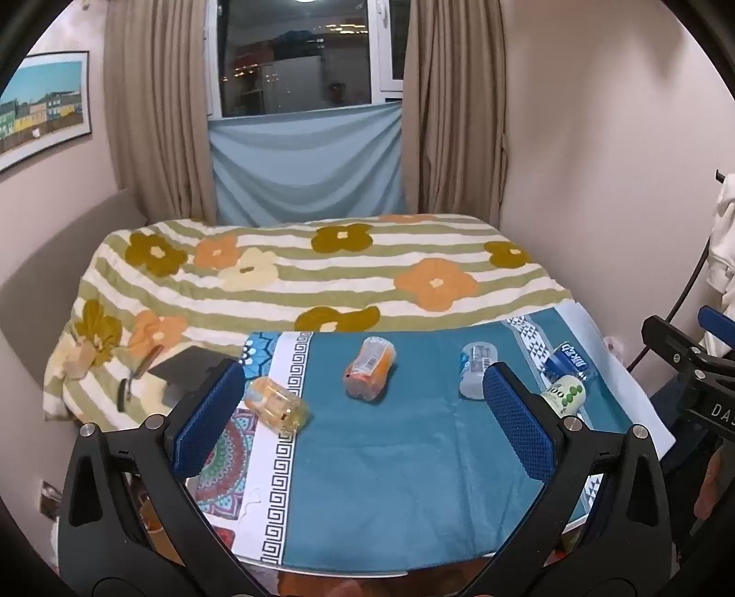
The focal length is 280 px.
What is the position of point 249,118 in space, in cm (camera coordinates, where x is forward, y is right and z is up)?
(125.9, -63.1, 88.3)

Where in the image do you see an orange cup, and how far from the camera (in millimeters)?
(370,368), 384 millimeters

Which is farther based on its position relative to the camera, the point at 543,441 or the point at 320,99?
the point at 320,99

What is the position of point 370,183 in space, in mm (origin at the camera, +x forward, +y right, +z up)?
(1575, 27, 568)

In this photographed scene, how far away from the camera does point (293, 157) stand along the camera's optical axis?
1.429 meters

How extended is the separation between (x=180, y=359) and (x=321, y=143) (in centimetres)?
127.4

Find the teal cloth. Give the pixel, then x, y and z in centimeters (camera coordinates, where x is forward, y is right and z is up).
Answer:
[391,482], at (29.1, 3.2, -25.5)

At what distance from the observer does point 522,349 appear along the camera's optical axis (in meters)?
0.460

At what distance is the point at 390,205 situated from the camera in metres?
1.661

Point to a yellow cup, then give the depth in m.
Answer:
(278, 404), 0.335 m

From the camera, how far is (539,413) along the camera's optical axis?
7.1cm

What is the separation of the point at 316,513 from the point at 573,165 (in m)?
1.284

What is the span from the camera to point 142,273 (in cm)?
87.5

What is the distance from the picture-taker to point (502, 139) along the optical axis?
1.244 metres

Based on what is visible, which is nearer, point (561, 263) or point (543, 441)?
point (543, 441)

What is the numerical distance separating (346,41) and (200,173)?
1091 mm

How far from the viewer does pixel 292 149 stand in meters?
1.401

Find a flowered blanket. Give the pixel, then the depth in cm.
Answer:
(299, 271), 102.4 cm

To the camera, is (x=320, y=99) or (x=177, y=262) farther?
(x=320, y=99)

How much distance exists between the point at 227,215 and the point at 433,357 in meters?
1.535

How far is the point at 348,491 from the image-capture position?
0.926ft
